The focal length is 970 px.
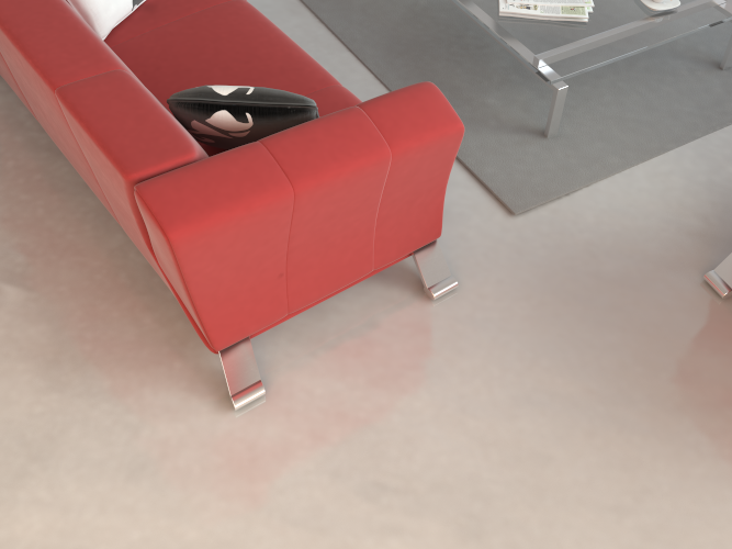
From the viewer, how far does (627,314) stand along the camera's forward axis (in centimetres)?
305

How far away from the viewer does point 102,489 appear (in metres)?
2.58

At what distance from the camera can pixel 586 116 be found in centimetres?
370

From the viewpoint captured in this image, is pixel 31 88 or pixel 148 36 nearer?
pixel 31 88

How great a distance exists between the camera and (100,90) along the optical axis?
251cm

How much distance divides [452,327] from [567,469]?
0.57 meters

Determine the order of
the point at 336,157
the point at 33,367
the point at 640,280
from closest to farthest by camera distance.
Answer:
the point at 336,157
the point at 33,367
the point at 640,280

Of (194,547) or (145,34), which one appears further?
(145,34)

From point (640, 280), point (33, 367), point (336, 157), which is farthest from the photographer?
point (640, 280)

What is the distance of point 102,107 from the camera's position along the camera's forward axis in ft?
8.09

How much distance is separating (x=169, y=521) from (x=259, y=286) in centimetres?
64

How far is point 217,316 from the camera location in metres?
2.61

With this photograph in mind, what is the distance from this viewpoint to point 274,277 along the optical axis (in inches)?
105

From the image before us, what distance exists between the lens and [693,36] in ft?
13.5

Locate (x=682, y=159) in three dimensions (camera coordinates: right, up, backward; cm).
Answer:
(118, 43, -357)

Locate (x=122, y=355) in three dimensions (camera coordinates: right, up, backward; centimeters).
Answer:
(-70, -23, -287)

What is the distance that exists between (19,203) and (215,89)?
105 centimetres

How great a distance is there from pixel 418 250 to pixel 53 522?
128 cm

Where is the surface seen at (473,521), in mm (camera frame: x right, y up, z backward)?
(281, -642, -2550)

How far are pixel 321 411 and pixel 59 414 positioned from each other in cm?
71

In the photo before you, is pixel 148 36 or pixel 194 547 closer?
pixel 194 547

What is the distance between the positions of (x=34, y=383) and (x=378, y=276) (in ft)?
3.48

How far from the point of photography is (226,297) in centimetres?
258
